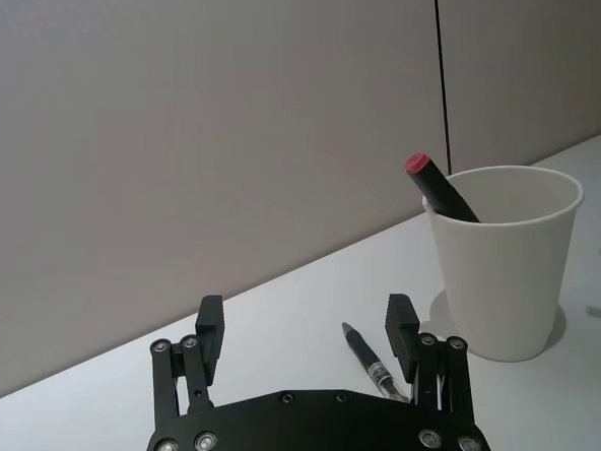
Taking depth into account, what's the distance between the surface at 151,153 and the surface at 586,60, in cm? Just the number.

55.5

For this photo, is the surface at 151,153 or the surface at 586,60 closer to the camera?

surface at 151,153

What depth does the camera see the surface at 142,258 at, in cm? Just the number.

37.3

